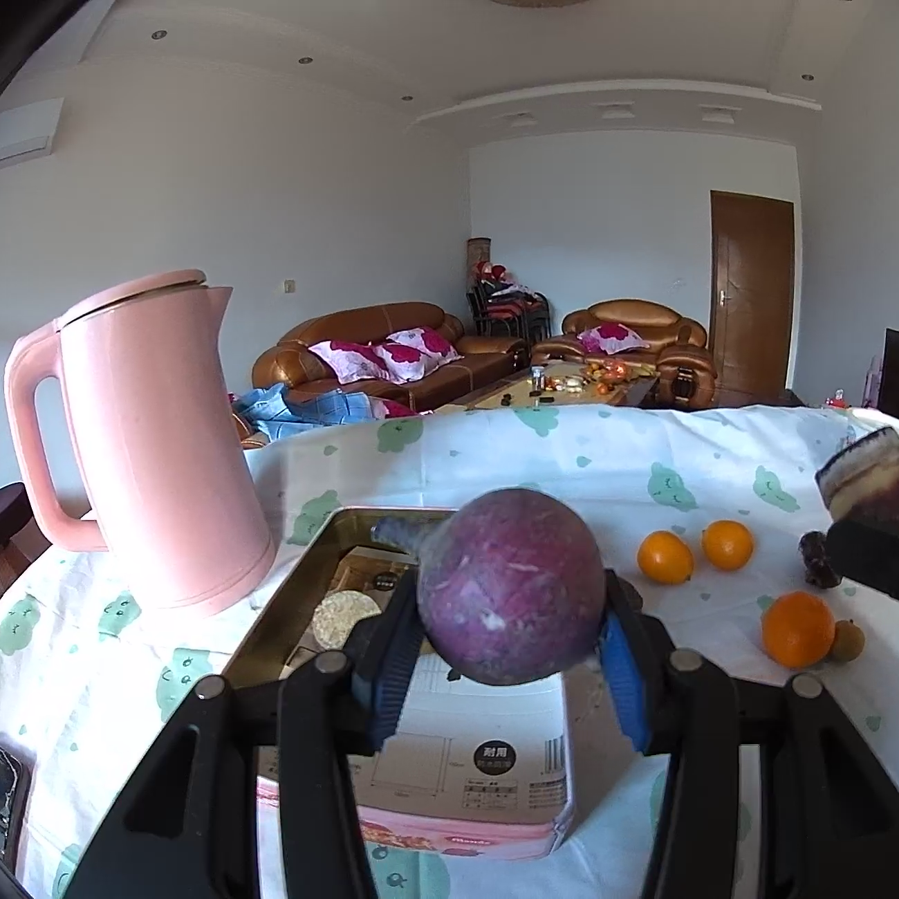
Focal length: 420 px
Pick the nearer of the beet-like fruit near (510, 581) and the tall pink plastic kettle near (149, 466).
the beet-like fruit
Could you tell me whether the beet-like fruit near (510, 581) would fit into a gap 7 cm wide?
yes
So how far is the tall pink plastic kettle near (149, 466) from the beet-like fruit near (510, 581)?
about 25.0 cm
